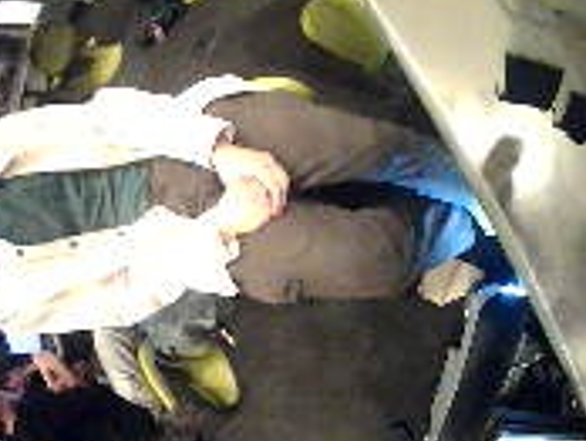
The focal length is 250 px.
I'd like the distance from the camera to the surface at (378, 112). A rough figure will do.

Approximately 39 inches.

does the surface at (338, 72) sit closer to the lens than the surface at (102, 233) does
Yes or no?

No.

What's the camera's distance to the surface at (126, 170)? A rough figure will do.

Approximately 18 inches.

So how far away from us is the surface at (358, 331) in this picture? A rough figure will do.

Approximately 37 inches.

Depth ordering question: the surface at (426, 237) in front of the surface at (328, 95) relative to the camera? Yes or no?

Yes.

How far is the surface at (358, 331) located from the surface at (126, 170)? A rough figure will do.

Approximately 38 inches.

